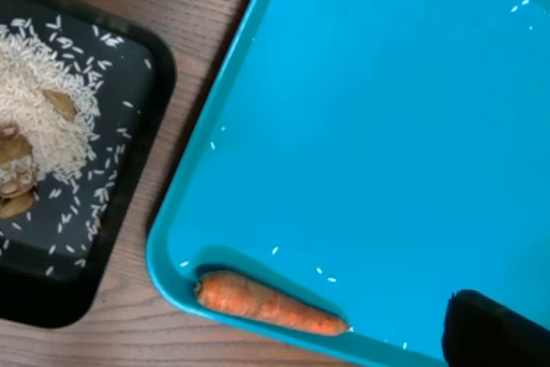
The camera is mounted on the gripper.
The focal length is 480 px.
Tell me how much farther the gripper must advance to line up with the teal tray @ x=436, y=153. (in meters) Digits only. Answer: 0.232
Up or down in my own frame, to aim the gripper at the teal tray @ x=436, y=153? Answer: down
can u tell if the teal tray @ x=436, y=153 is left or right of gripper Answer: right
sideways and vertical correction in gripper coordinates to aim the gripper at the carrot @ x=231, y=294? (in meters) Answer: 0.007 to the right, 0.158 down
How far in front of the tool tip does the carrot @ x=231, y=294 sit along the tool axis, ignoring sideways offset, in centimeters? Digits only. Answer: 16.7
